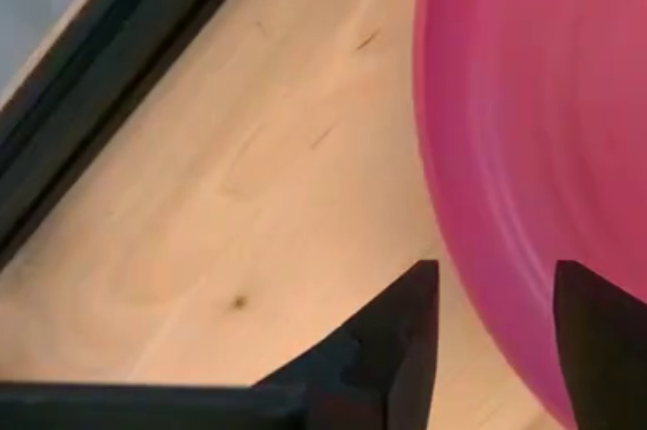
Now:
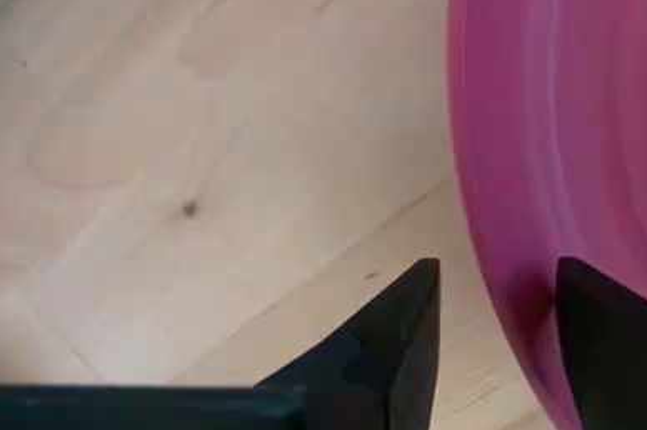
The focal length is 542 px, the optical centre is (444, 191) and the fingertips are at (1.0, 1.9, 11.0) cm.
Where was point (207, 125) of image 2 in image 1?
[246, 236]
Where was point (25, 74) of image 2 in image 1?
[112, 219]
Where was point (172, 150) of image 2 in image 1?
[222, 259]
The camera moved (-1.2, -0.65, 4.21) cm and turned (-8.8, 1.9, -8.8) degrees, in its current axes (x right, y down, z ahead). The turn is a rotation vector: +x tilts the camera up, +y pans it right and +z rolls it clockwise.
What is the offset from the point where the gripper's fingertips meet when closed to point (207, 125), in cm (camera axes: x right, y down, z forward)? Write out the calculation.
Match in image 1: (246, 236)
Lens distortion: small
Without the rotation = (246, 236) rotated by (8.8, -1.9, 8.8) degrees = (226, 120)
Parallax in x = 226 - 207 = 19 px
Pixels from centre = 226 - 444 = -218 px
Depth = (focal length * move right - pixels from centre * move ahead) / parallax = (542 * (-1.2) - (-218) * 4.21) / 19 = (-650.4 - (-917.78)) / 19 = 267.38 / 19 = 14.1 cm
Right of the camera = (x - centre x) * depth / focal length = (207 - 444) * 14.1 / 542 = -6.2 cm
Down from the camera = (y - centre y) * depth / focal length = (125 - 191) * 14.1 / 542 = -1.7 cm
From the fingertips = (right, down, depth) - fingertips = (-6.2, -1.7, 14.1) - (1.0, 1.9, 11.0) = (-7.2, -3.6, 3.1) cm
Between the fingers? no
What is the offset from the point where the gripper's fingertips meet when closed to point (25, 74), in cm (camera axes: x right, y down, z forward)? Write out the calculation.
Match in image 1: (112, 219)
Lens distortion: small
Without the rotation = (112, 219) rotated by (8.8, -1.9, 8.8) degrees = (89, 81)
Parallax in x = 89 - 25 = 64 px
Pixels from centre = 89 - 444 = -355 px
Depth = (focal length * move right - pixels from centre * move ahead) / parallax = (542 * (-1.2) - (-355) * 4.21) / 64 = (-650.4 - (-1494.55)) / 64 = 844.15 / 64 = 13.2 cm
Right of the camera ~ -10.4 cm
Down from the camera ~ -2.9 cm
From the fingertips = (right, down, depth) - fingertips = (-10.4, -2.9, 13.2) - (1.0, 1.9, 11.0) = (-11.4, -4.8, 2.2) cm
Between the fingers? no
